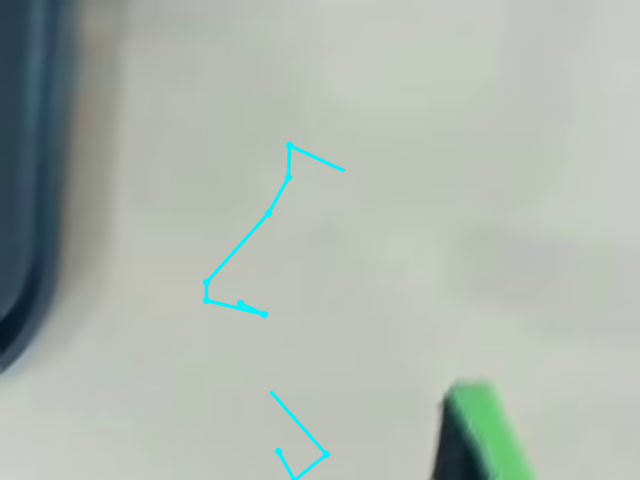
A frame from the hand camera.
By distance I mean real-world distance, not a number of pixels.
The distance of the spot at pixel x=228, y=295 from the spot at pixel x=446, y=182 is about 77 mm.
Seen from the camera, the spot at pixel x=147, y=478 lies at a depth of 287 mm.
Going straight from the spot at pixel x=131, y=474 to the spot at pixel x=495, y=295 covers 141 mm.
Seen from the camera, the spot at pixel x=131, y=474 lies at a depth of 288 mm.
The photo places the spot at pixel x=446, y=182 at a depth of 252 mm.
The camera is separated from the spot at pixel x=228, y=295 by 267 mm.
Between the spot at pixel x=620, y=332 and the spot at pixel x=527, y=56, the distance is 93 mm.
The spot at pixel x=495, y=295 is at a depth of 261 mm.
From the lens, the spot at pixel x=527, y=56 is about 240 mm away.
